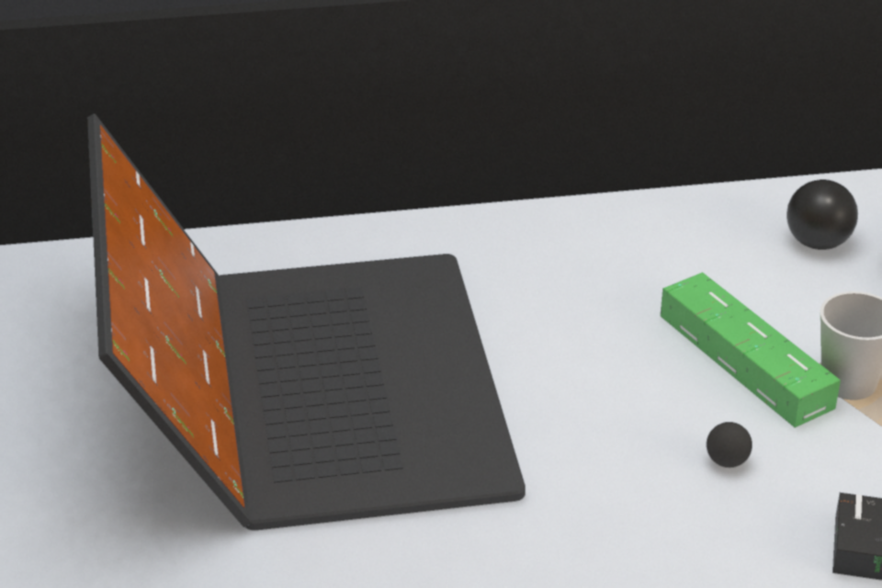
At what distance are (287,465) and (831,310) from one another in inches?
20.17

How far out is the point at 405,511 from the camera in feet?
5.336

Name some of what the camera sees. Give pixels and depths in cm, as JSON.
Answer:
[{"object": "box", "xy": [750, 349], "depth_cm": 175.6}, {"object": "laptop", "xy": [297, 368], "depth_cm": 176.6}]

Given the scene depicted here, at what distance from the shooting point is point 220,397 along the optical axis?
5.546ft

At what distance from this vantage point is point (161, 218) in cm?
178.9

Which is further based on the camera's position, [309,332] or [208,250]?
[208,250]

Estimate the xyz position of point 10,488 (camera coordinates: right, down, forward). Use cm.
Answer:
(-36.8, 16.6, 165.3)

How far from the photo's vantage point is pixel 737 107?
7.358 feet

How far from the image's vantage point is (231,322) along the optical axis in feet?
5.972

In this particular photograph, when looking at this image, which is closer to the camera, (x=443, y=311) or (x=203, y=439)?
(x=203, y=439)

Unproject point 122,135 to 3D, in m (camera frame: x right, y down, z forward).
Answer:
(-0.351, -0.175, 2.132)

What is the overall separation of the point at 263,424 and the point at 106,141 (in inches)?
11.52

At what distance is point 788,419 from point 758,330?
97 mm

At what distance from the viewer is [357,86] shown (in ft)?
7.033

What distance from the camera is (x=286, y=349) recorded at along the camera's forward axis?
1.787m

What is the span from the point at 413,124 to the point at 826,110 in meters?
0.489

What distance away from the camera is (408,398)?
1.734 m

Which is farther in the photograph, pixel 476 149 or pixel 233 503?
pixel 476 149
